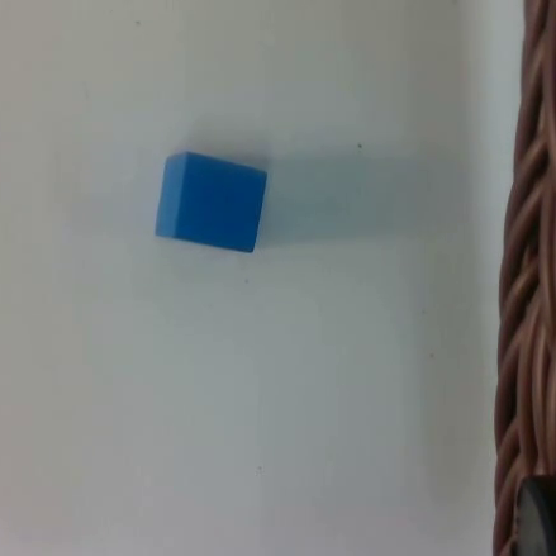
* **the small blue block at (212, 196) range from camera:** 26.1 centimeters
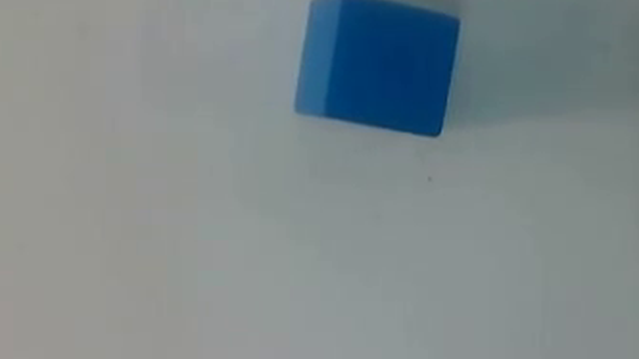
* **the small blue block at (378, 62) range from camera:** 26.7 centimeters
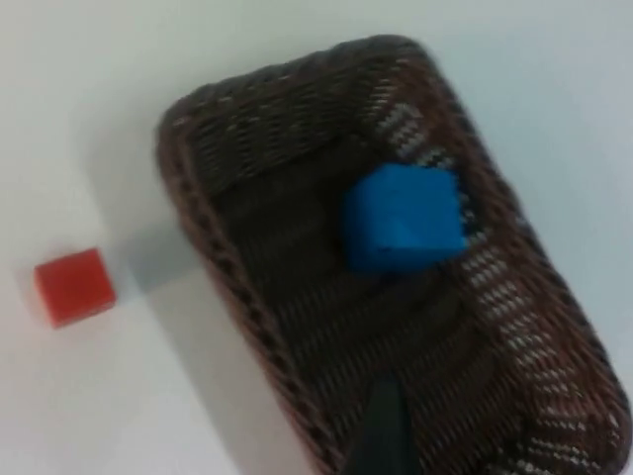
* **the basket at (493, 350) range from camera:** 39.4 centimeters
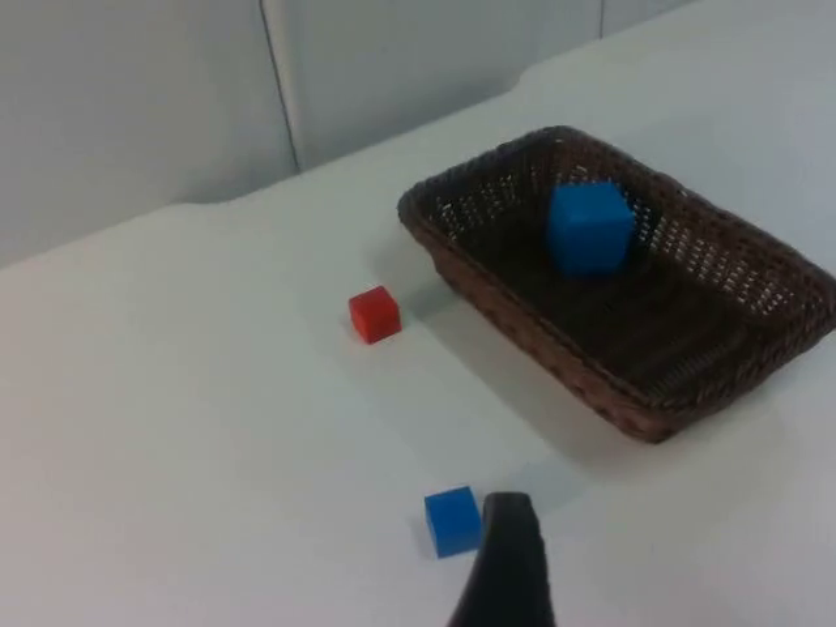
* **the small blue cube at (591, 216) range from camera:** 59.4 centimeters
